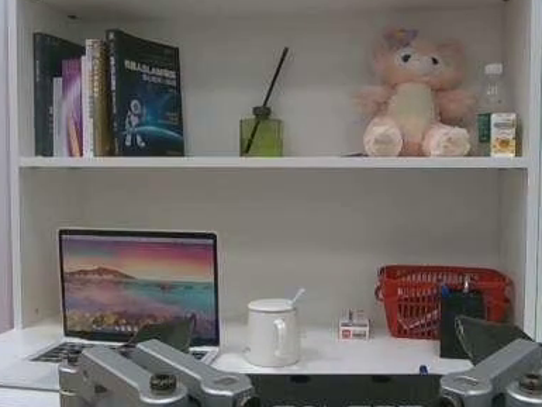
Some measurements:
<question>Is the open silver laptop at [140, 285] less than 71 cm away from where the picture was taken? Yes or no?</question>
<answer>No</answer>
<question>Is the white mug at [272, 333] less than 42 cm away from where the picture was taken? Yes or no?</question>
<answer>No</answer>
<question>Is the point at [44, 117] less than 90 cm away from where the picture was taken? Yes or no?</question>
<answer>No</answer>
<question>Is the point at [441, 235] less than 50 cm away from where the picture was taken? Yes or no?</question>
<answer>No</answer>
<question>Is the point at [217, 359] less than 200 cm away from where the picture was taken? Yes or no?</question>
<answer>Yes</answer>
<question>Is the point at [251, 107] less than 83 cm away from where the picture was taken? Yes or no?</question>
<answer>No</answer>
